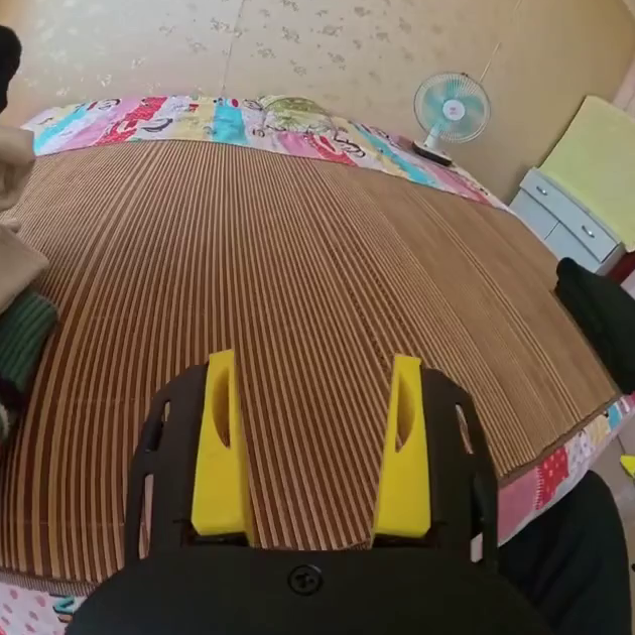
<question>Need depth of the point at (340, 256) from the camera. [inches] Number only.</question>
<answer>17.0</answer>
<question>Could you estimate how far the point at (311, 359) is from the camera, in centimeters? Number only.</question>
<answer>28.2</answer>
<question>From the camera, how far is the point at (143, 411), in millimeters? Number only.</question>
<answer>197</answer>
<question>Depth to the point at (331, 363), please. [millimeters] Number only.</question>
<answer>284</answer>
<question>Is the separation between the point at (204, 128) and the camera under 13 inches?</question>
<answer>no</answer>
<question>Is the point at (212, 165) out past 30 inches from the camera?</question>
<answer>no</answer>
